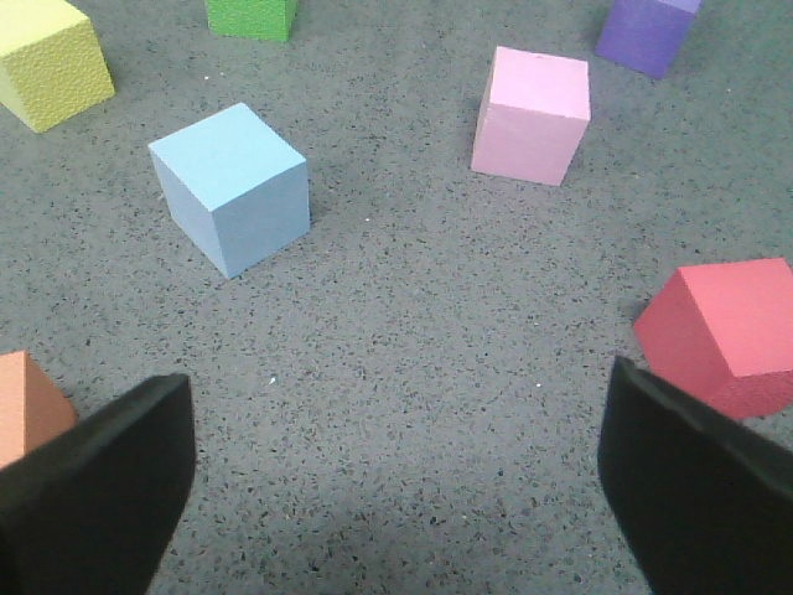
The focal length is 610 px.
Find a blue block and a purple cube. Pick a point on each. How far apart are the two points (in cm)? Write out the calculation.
Blue block: at (232, 179), depth ≈ 31.5 cm
Purple cube: at (642, 36), depth ≈ 48.3 cm
Offset across the image ≈ 31.0 cm
Depth offset = 48.3 - 31.5 = 16.8 cm
Straight-line distance = √(offset across the image² + depth offset²) = √(31.0² + 16.8²) = 35.3 cm
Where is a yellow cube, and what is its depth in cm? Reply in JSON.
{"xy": [53, 68], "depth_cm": 38.6}
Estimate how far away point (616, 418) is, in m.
0.10
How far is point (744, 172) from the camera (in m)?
0.44
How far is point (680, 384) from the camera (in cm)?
31.3
